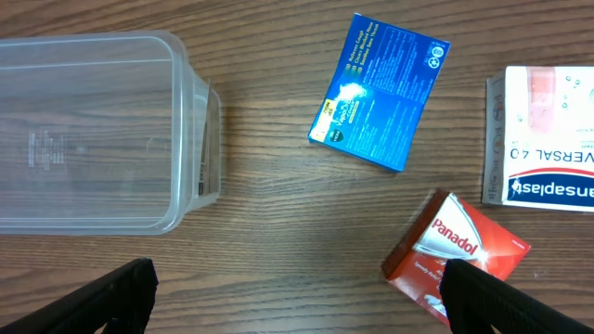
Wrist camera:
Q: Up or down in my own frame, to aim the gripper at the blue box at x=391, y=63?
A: Up.
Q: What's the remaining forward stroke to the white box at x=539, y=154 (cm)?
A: 13.3 cm.
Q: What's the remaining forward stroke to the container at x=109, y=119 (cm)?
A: 22.5 cm.
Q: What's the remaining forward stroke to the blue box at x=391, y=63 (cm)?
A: 18.6 cm.
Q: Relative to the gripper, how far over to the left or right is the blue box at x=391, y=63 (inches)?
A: Right: 3.1 in.
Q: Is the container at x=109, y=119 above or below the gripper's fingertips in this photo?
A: Above.
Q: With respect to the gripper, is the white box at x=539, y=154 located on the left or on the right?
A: Right.
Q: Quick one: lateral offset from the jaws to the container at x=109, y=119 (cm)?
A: Left: 19.0 cm.
